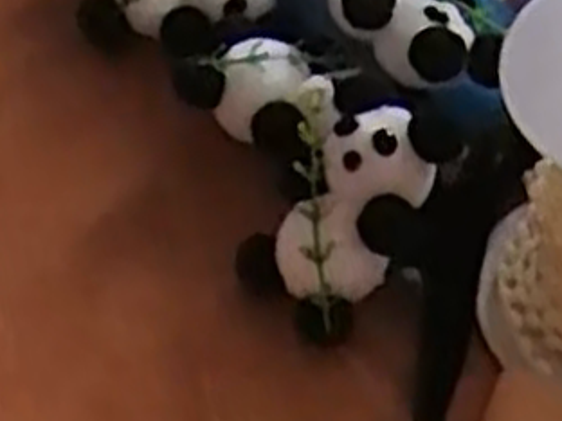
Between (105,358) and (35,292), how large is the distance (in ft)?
0.085

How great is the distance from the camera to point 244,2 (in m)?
0.391

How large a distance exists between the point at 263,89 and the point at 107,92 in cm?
5.3

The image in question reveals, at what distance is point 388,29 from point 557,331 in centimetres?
9.6

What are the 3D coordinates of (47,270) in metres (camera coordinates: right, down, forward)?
(-0.060, 0.016, 0.356)

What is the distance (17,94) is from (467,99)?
0.427 feet

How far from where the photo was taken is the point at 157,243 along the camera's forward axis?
1.179ft

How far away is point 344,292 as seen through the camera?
334 mm

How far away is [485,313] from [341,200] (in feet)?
0.161

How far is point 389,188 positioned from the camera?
0.329 meters

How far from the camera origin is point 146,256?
0.358m

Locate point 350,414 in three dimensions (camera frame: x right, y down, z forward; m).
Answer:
(0.017, 0.050, 0.327)

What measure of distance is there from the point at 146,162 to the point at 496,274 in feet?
0.334

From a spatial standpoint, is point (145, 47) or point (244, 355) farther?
point (145, 47)

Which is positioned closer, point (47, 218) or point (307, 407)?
point (307, 407)

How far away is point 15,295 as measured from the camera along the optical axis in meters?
0.351

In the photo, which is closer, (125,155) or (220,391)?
(220,391)

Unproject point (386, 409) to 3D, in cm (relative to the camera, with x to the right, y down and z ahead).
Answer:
(2.6, 4.9, 32.7)

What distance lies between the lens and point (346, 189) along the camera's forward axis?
1.086ft

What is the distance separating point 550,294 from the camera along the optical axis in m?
0.334

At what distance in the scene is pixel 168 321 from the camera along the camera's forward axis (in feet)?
1.140
